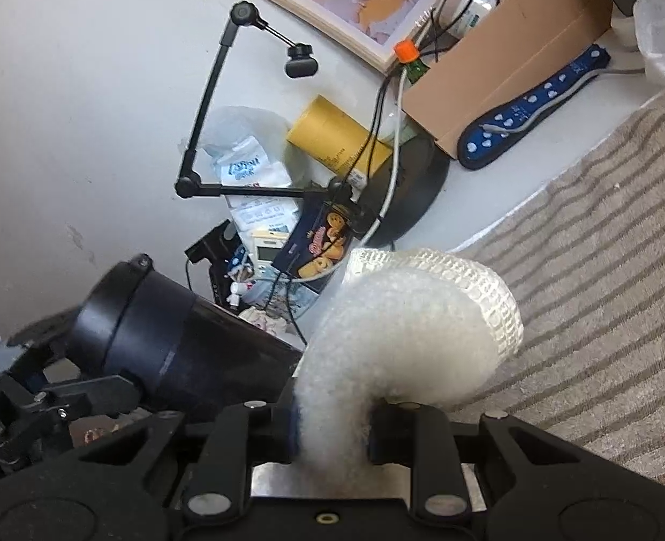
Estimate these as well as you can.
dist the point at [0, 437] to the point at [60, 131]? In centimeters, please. 77.9 cm
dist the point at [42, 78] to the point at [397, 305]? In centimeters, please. 84.9 cm
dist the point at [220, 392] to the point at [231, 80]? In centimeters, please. 54.1 cm
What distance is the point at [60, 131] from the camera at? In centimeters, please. 65.3 cm
